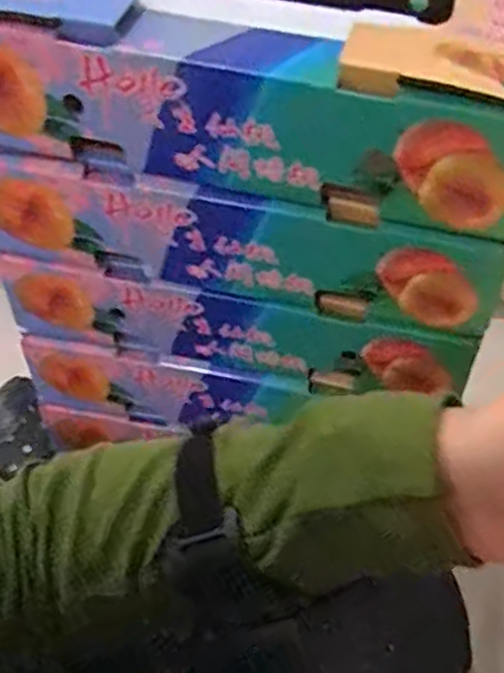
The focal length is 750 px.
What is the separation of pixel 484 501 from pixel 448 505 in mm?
13

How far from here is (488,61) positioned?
45.4 centimetres

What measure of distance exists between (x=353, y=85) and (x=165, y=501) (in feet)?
0.874

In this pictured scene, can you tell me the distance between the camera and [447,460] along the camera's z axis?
10.35 inches

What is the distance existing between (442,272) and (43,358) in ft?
1.272

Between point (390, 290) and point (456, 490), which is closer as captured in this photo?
point (456, 490)

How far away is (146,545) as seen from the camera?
1.063 ft

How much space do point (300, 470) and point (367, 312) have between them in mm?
299

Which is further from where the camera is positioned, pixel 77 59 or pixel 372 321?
pixel 372 321

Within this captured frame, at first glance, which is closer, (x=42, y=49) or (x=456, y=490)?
(x=456, y=490)

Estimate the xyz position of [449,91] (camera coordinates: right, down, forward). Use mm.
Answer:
(115, -141, 429)

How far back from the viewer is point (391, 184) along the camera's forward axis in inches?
18.89

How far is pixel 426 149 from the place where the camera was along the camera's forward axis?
1.487ft

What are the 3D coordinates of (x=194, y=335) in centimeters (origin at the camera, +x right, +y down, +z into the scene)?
(-4.8, -0.1, 64.6)

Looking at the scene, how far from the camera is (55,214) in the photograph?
58.4cm

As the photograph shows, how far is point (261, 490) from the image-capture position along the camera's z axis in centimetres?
30.8

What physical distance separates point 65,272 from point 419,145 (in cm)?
31.8

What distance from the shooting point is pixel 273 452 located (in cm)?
31.1

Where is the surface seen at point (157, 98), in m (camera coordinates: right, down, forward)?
(-0.060, -0.151, 0.485)

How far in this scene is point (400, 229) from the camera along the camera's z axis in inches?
20.09

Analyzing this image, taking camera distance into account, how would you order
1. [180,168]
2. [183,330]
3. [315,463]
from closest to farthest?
[315,463] < [180,168] < [183,330]

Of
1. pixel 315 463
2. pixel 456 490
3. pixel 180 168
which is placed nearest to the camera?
pixel 456 490

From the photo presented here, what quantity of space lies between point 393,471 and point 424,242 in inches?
10.69
